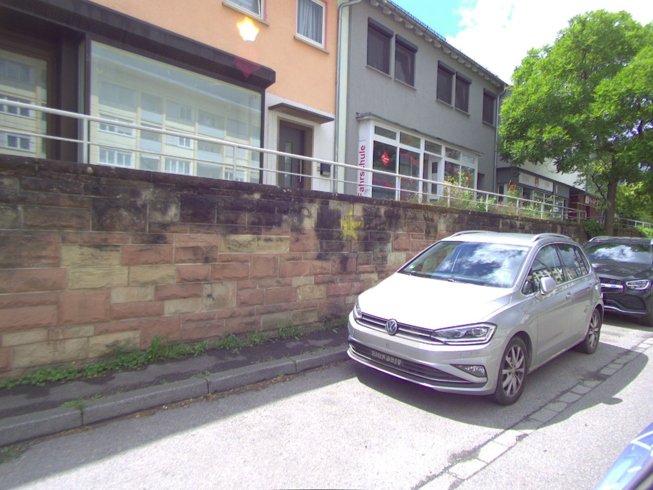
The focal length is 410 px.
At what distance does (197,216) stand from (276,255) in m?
1.12

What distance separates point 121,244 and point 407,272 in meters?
3.12

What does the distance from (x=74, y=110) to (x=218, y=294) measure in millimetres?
2212

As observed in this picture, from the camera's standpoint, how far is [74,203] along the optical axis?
3.58 m

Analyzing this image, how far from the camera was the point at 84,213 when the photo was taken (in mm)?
3629

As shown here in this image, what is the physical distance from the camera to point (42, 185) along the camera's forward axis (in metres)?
3.40

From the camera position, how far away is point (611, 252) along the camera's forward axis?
9.76 metres

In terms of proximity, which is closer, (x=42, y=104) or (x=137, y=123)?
(x=42, y=104)

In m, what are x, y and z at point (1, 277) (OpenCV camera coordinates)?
(-2.66, 0.25, 3.26)

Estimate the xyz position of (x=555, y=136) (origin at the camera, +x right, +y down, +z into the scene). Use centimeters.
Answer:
(629, -286, 1120)

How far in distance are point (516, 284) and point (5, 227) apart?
4584 millimetres

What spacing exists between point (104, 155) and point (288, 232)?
3842mm

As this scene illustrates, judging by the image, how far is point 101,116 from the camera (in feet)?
12.5

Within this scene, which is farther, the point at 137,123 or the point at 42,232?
the point at 137,123

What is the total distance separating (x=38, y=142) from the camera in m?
6.64

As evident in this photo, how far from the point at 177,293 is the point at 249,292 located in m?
0.86

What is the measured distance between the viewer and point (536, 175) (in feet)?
65.7

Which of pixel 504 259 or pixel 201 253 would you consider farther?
pixel 504 259

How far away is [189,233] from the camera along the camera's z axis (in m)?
4.30

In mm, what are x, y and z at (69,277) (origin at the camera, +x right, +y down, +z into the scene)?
(-2310, 277, 3600)

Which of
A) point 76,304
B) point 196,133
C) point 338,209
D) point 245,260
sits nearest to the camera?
point 76,304

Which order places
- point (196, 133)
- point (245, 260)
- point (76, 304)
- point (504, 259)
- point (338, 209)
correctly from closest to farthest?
point (76, 304), point (196, 133), point (245, 260), point (338, 209), point (504, 259)

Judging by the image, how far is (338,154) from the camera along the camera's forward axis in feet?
36.4
